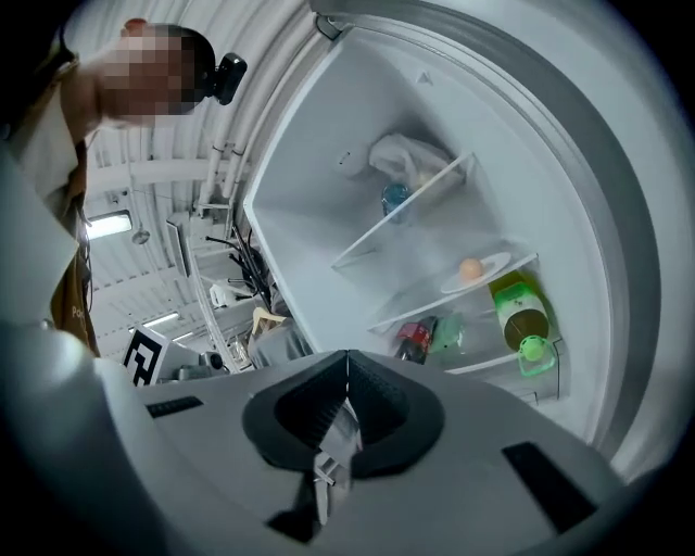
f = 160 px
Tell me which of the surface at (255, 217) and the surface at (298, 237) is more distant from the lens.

The surface at (298, 237).

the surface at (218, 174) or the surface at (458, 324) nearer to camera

The surface at (458, 324).

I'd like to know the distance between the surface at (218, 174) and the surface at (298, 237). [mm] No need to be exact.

Around 1375 millimetres.

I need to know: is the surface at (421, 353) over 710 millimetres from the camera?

No.

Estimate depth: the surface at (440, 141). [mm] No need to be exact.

Around 294 millimetres.

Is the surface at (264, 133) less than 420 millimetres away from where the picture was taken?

No.

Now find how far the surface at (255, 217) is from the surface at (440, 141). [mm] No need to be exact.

Around 488 millimetres.

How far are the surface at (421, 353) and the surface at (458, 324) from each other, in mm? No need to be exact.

Around 179 millimetres.

